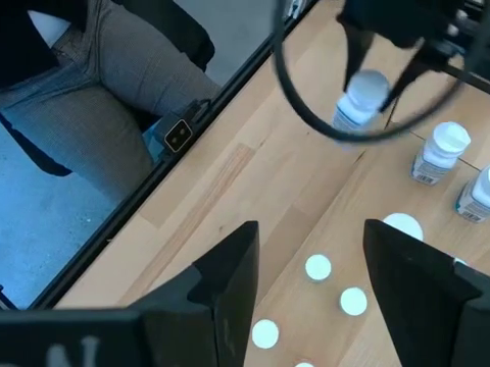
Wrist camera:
Sanity check: how long is the white bottle at (449, 141) really?
A. 5.2 centimeters B. 3.2 centimeters C. 8.3 centimeters

C

Would you mind estimating how wide the white bottle at (449, 141) is?
A. 3.9 centimeters B. 1.5 centimeters C. 2.4 centimeters

A

